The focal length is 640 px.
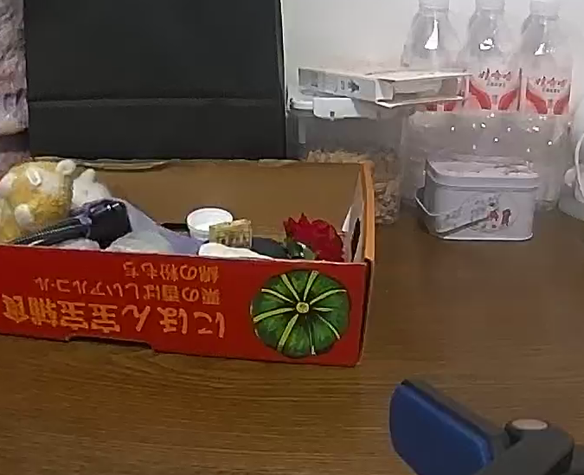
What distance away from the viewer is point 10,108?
1.950 ft

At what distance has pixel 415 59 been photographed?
64.3 cm

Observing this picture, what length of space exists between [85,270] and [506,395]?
266 mm

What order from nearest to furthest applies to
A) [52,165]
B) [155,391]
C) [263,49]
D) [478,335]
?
[155,391], [478,335], [52,165], [263,49]

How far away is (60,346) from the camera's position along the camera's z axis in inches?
15.79

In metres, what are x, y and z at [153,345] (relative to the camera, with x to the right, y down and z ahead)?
(-0.086, 0.069, 0.397)

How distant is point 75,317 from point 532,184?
41.9 centimetres

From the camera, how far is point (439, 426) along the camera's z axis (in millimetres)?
114

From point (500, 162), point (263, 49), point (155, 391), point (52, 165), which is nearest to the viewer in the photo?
point (155, 391)

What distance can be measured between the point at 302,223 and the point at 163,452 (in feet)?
0.736

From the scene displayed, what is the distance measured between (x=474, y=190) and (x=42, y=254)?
0.382m

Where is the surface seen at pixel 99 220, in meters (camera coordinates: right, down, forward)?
(-0.148, -0.013, 0.484)

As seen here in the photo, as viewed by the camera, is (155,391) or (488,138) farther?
(488,138)

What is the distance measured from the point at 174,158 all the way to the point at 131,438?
33.5cm

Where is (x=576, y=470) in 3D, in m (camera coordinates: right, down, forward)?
(0.043, 0.033, 0.083)

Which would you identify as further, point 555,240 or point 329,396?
point 555,240

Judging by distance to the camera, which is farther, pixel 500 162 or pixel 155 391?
pixel 500 162

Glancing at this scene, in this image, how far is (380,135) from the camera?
59.1 cm

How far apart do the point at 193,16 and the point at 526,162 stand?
1.205 ft

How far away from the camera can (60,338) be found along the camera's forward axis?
404 mm

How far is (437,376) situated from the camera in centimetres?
38.1

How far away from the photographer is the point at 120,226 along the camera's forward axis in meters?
0.485

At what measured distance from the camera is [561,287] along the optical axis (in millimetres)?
494
